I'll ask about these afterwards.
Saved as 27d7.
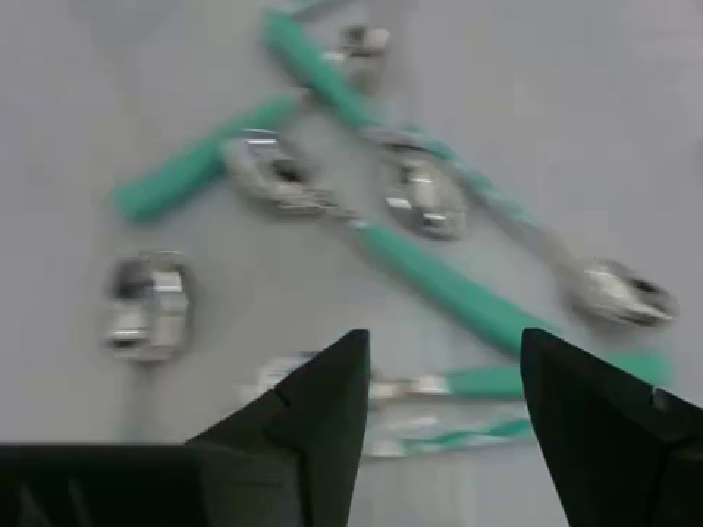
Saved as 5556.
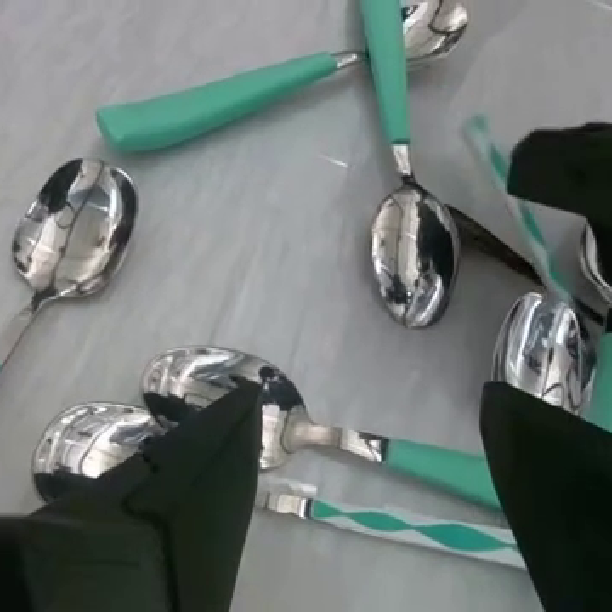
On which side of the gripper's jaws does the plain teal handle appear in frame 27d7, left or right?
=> left
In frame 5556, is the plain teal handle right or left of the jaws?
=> left
